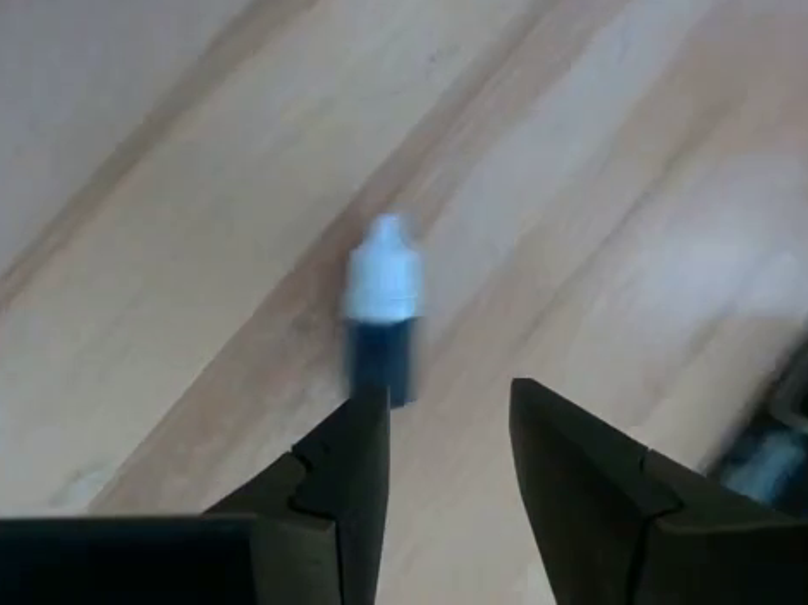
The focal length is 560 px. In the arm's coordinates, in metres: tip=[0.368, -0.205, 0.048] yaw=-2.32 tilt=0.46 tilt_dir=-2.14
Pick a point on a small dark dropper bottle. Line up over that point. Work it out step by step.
Small dark dropper bottle: at (384, 262)
Where the gripper would land: (376, 346)
Gap right in the image: about 0.004 m
Gap up in the image: about 0.021 m
Image right, in the arm's axes = (cos(yaw), sin(yaw)) = (cos(-2.32), sin(-2.32)) = (-0.681, -0.732)
Image up, in the arm's axes = (-sin(yaw), cos(yaw)) = (0.732, -0.681)
Move = gap right * image right + gap up * image up = 0.004 * (-0.681, -0.732) + 0.021 * (0.732, -0.681) = (0.013, -0.017) m
New position = tip + move = (0.368, -0.205) + (0.013, -0.017) = (0.381, -0.222) m
Length of the move = sqrt(0.013^2 + (-0.017)^2) = 0.021 m
Lined up already (within 0.02 m)? 0.021 >= 0.02, so no
